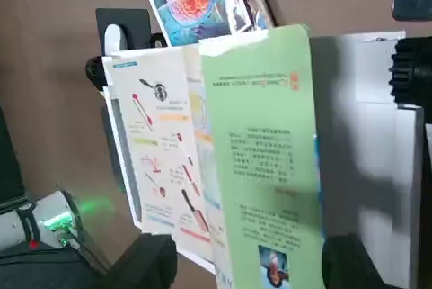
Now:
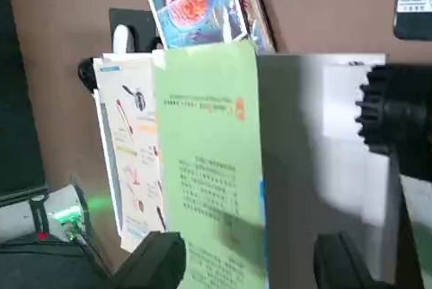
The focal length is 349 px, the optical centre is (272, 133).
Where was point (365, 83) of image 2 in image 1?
[394, 53]
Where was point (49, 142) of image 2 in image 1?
[28, 151]
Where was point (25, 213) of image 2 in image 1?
[14, 223]
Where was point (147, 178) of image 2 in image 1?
[170, 164]
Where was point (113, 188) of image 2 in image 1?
[128, 180]
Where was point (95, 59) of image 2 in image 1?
[104, 58]
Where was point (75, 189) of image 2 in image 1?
[64, 195]
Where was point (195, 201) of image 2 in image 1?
[247, 167]
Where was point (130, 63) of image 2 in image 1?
[149, 57]
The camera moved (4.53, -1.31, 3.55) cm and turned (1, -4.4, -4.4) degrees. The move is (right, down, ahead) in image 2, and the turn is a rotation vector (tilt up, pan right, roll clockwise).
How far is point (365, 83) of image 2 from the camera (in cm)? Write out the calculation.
In image 1: (394, 53)
Lens distortion: small
With the camera's turn undone = (394, 53) rotated by (-1, 4.4, 4.4) degrees = (430, 68)
Disparity in x = 430 - 365 = 65 px
Pixels from centre = 430 - 272 = 158 px
Depth = (focal length * move right - pixels from centre * move ahead) / disparity = (349 * 4.53 - 158 * 3.55) / 65 = (1580.97 - 560.9) / 65 = 1020.07 / 65 = 15.7 cm
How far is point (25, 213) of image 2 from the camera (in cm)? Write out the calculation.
In image 1: (14, 223)
Lens distortion: small
With the camera's turn undone = (14, 223) rotated by (-1, 4.4, 4.4) degrees = (46, 207)
Disparity in x = 46 - 25 = 21 px
Pixels from centre = 46 - 272 = -226 px
Depth = (focal length * move right - pixels from centre * move ahead) / disparity = (349 * 4.53 - (-226) * 3.55) / 21 = (1580.97 - (-802.3)) / 21 = 2383.27 / 21 = 113.5 cm
